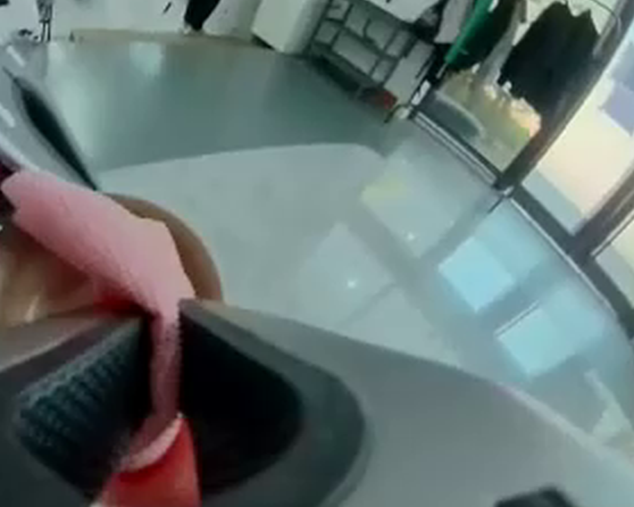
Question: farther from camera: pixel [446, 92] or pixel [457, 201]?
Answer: pixel [446, 92]

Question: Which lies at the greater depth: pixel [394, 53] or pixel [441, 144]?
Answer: pixel [441, 144]

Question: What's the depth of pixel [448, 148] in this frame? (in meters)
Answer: 2.93

